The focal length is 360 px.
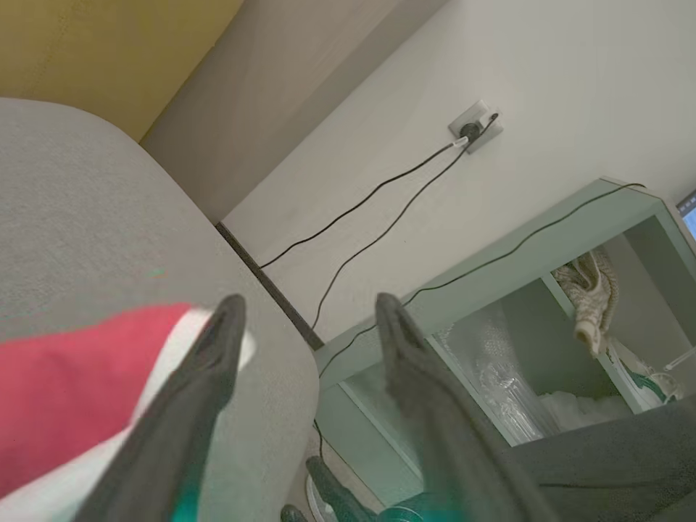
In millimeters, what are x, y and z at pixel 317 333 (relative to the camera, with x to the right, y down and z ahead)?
(-90, 211, 1025)

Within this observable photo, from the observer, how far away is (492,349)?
0.92 meters

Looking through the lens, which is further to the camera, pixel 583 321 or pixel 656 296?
pixel 656 296

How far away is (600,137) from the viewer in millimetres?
785

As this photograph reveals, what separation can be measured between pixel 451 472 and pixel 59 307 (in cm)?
30.3

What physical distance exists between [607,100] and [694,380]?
65.4 cm

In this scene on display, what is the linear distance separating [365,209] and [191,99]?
1.497ft

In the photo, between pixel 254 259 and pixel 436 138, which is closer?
pixel 436 138

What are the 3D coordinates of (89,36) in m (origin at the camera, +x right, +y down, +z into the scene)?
(-0.347, -0.306, 0.442)

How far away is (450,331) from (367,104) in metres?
0.56

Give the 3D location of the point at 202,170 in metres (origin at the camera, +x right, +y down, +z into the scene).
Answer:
(-0.303, -0.189, 0.720)

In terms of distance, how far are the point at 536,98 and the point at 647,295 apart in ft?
1.65

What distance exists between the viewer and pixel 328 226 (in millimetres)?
927

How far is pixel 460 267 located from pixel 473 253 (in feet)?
0.17

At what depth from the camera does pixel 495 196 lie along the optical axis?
849 millimetres

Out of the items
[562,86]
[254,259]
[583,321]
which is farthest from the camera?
[254,259]

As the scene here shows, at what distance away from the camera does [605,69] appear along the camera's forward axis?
750mm

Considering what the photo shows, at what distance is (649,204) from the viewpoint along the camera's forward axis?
60.3 cm

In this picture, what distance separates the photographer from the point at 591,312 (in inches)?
25.54

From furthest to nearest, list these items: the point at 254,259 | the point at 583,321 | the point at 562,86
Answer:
the point at 254,259 > the point at 562,86 > the point at 583,321

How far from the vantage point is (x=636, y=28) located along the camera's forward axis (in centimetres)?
72.3

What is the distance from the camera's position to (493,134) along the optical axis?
0.81 meters
